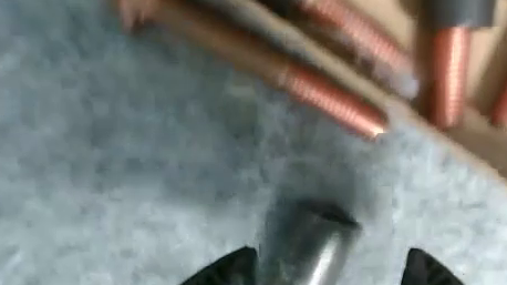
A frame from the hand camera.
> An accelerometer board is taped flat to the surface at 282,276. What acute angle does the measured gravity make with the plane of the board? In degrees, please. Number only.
28
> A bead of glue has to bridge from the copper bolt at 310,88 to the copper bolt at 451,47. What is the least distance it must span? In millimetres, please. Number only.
11
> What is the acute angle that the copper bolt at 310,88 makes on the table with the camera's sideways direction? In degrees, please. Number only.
29
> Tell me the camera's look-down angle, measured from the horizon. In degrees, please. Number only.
81
